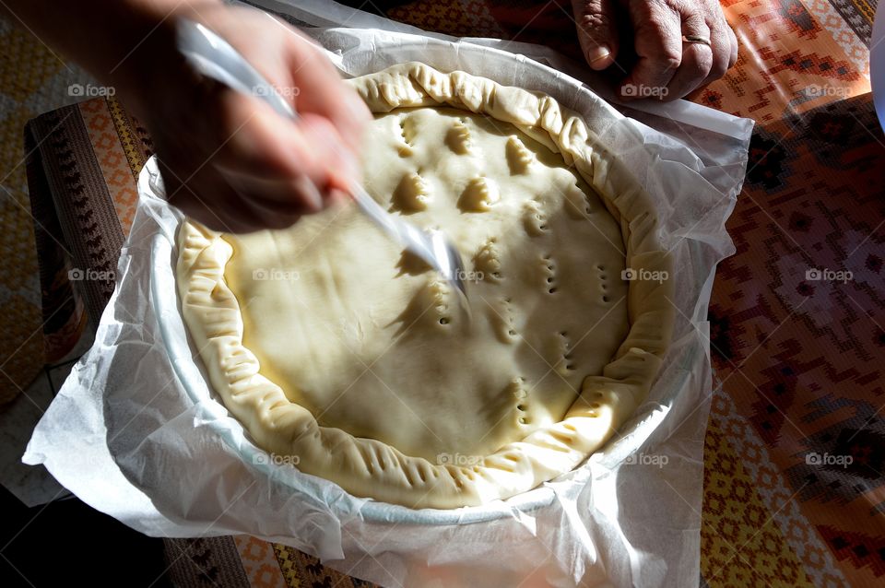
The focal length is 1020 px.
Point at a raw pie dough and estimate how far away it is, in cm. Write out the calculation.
Position in the image: (402, 324)
Opposite edges: (221, 398), (653, 214)
Span in the image = √((653 - 221)² + (398 - 214)²) = 470 px
Real span ≈ 26.5 cm
Distance from the camera = focal length × real span / span in the image = 1020 × 26.5 / 470 = 57.5 cm
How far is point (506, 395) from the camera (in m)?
0.56
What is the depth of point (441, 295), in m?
0.57
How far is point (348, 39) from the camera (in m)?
0.66
